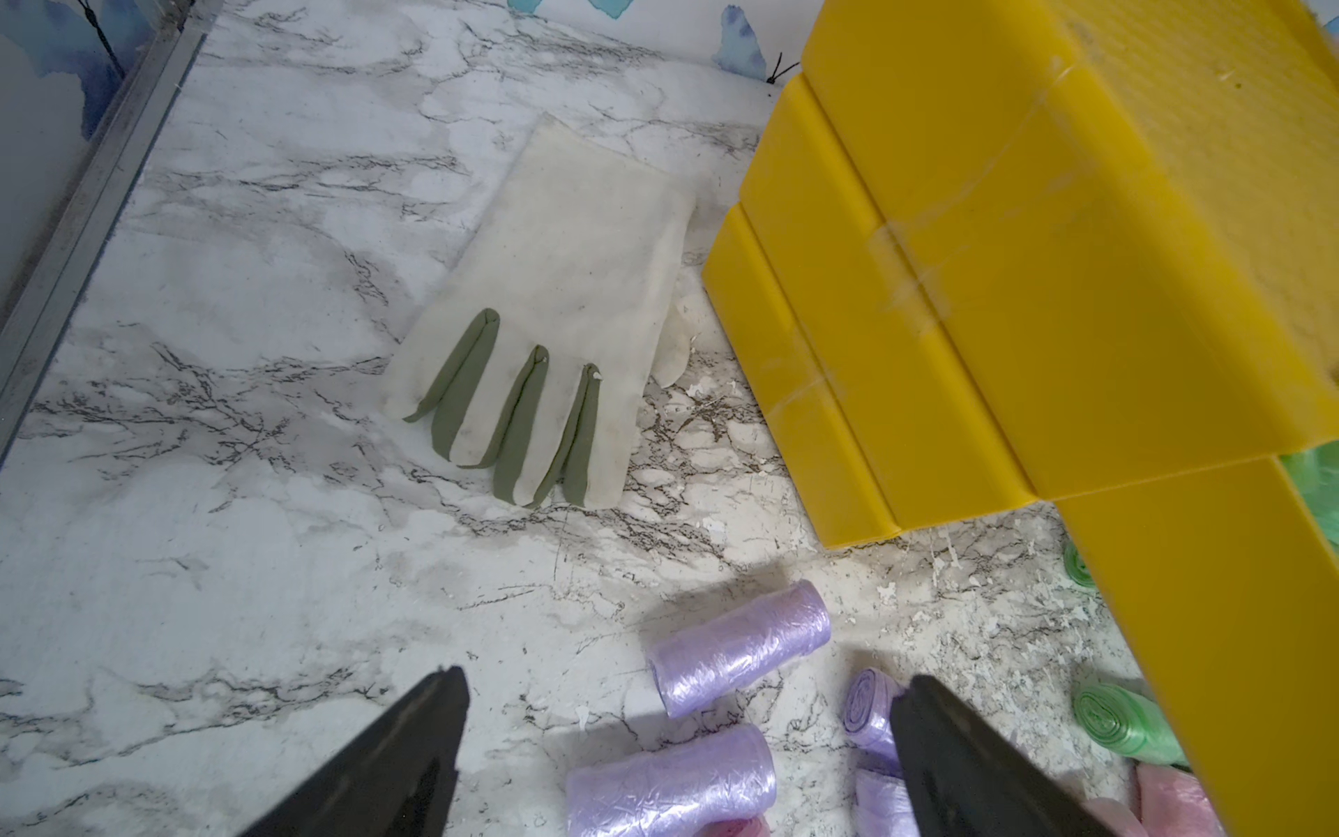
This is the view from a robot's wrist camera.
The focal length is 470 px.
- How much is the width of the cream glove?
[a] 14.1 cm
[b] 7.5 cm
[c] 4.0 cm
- a
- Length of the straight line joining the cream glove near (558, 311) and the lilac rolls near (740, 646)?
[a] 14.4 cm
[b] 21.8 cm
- b
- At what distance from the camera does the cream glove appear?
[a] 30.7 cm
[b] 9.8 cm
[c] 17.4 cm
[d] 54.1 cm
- a
